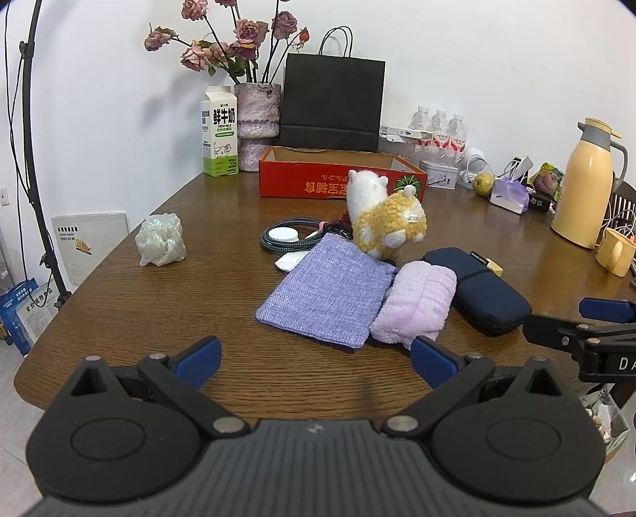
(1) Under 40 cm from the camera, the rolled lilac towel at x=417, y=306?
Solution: Yep.
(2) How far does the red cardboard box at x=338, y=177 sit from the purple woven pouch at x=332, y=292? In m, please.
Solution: 0.318 m.
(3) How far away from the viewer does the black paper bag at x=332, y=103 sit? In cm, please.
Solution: 67.2 cm.
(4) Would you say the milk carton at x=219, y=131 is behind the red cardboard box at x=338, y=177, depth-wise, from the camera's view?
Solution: Yep.
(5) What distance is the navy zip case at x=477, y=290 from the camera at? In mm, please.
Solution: 265 mm.
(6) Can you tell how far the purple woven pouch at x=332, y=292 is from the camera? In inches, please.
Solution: 11.0 in.
